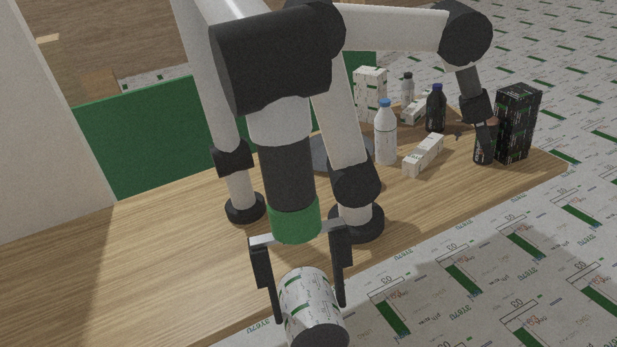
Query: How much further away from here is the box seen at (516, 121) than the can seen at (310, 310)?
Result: 53.8 cm
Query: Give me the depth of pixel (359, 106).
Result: 136.6 cm
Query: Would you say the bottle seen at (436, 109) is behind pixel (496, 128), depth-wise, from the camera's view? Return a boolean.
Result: true
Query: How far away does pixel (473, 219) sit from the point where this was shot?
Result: 188.8 cm
